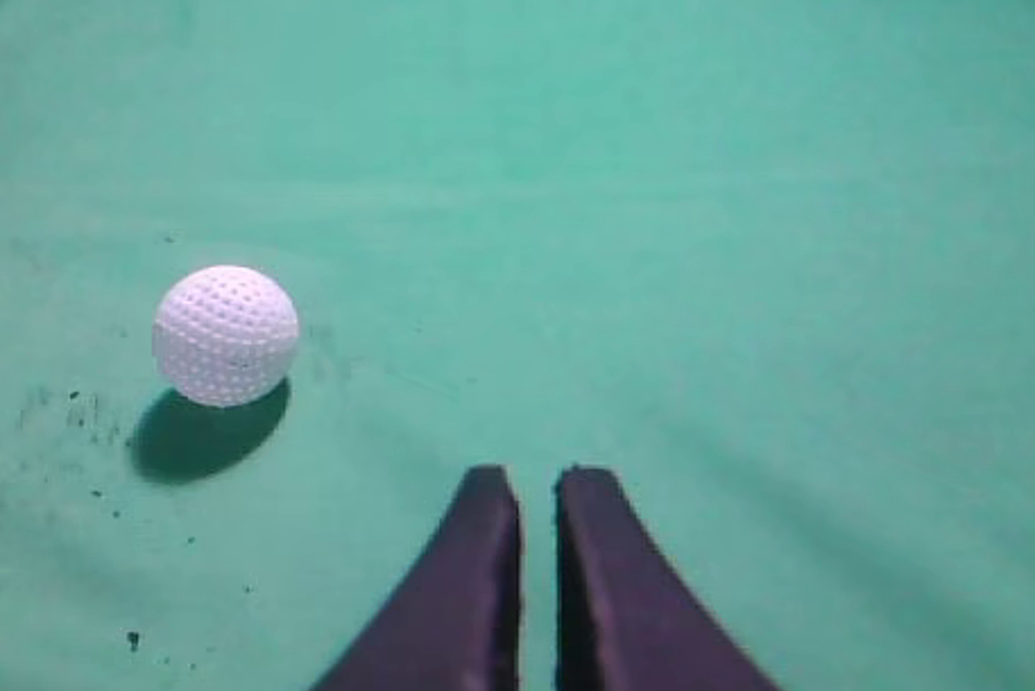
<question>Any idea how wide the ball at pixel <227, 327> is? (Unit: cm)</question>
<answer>roughly 3.9 cm</answer>
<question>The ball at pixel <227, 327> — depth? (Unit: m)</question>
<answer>roughly 0.301 m</answer>
